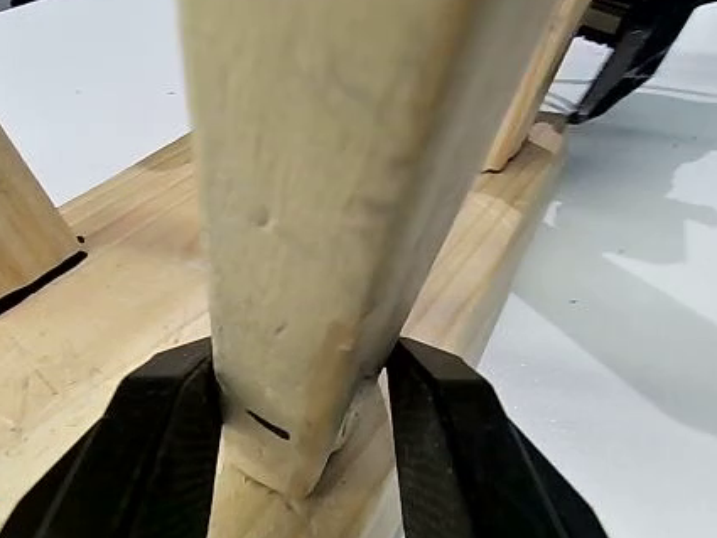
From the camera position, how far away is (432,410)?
0.070m

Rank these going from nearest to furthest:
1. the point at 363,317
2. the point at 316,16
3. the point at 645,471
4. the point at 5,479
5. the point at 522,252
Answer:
the point at 316,16 < the point at 363,317 < the point at 5,479 < the point at 645,471 < the point at 522,252

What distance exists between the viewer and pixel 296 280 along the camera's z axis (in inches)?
2.41

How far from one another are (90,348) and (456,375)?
0.099 m

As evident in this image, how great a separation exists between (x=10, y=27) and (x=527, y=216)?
1.555 ft

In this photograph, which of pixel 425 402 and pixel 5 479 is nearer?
pixel 425 402

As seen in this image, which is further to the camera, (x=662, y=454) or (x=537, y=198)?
(x=537, y=198)

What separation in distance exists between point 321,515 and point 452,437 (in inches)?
1.92

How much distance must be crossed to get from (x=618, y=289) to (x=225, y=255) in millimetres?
167

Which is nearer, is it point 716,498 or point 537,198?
point 716,498

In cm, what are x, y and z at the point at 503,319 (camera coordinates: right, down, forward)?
(4.8, 1.7, 17.3)

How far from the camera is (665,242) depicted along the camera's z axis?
0.214 metres

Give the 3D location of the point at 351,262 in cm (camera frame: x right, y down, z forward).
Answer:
(-0.1, -0.1, 5.8)

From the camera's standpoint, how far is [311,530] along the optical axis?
0.318ft

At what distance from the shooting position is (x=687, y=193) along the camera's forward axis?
24.6 centimetres

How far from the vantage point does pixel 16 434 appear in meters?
0.109

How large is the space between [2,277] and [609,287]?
0.197 m

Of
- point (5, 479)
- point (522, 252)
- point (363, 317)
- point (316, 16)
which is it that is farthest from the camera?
point (522, 252)

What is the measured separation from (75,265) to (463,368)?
0.128m

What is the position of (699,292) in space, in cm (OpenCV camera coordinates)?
(11.9, 0.9, 19.0)

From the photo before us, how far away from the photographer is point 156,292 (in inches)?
5.82

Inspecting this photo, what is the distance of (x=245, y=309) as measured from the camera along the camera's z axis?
2.68 inches

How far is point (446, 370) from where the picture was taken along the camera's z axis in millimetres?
80
